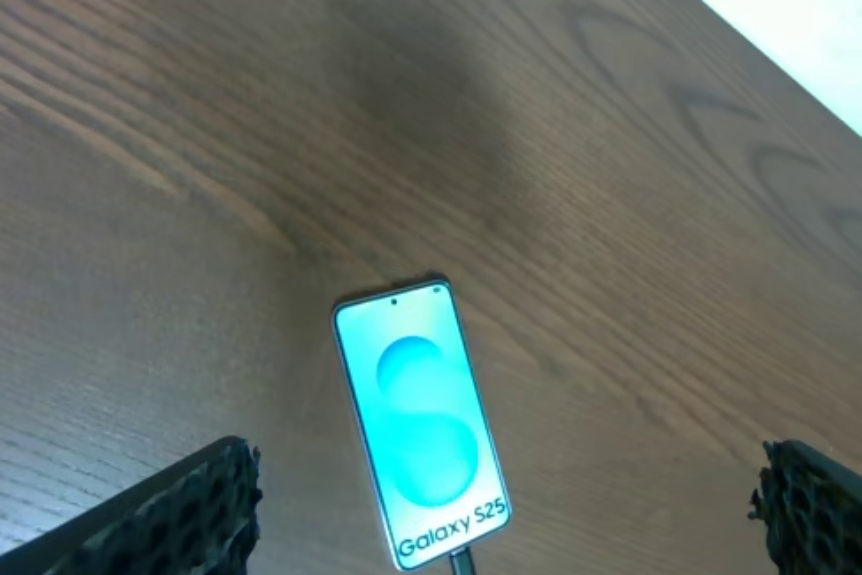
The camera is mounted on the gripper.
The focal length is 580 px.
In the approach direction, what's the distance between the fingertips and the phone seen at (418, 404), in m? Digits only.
0.181
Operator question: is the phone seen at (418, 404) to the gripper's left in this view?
yes
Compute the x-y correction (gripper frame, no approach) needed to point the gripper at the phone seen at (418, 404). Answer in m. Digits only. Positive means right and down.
-0.049, 0.133
